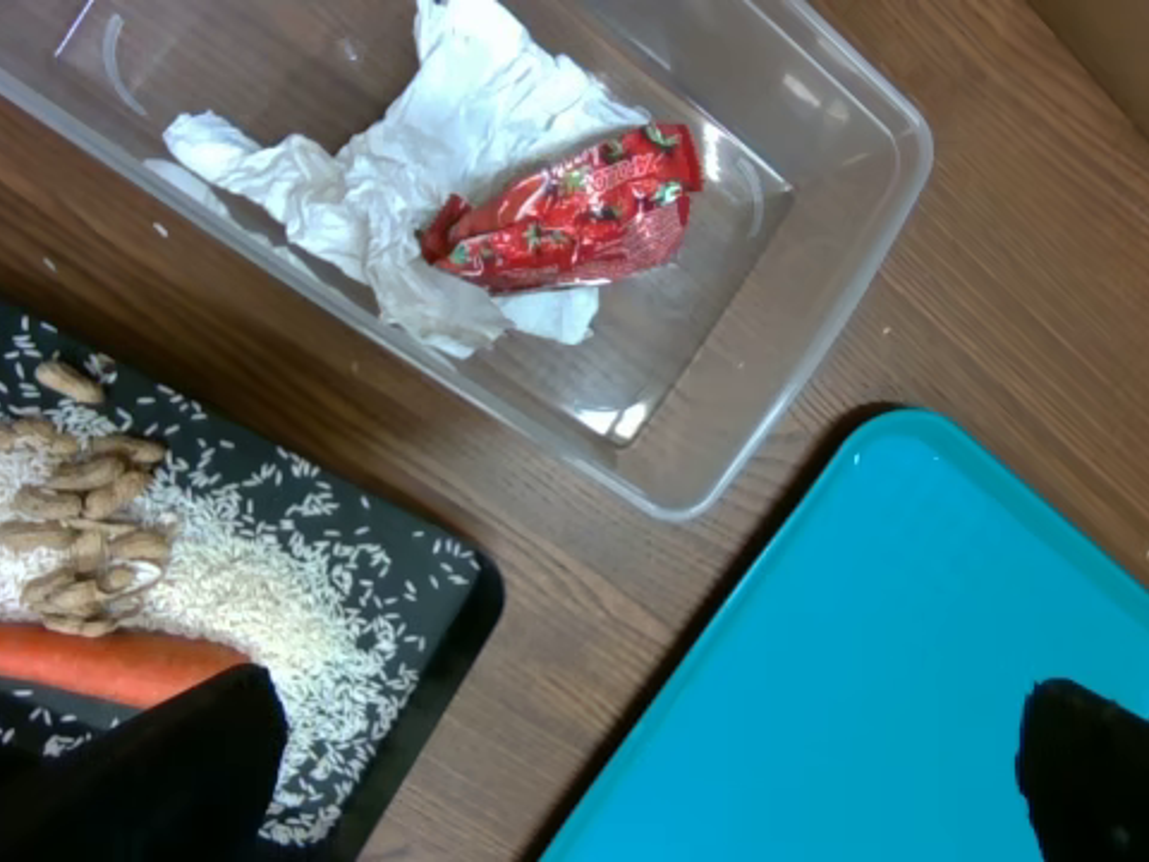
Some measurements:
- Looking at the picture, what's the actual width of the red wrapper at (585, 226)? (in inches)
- 1.9 inches
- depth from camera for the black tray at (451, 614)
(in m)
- 0.368 meters
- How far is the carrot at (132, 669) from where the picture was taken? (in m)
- 0.320 meters
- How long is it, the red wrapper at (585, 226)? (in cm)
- 11.1 centimeters
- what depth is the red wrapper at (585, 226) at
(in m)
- 0.308 meters
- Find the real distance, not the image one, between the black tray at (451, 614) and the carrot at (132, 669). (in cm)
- 13.0 centimeters
